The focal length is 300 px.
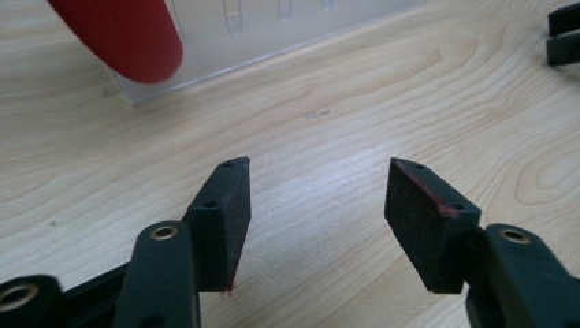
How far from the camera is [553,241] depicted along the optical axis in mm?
201

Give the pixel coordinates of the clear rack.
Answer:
(274, 34)

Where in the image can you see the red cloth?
(119, 34)
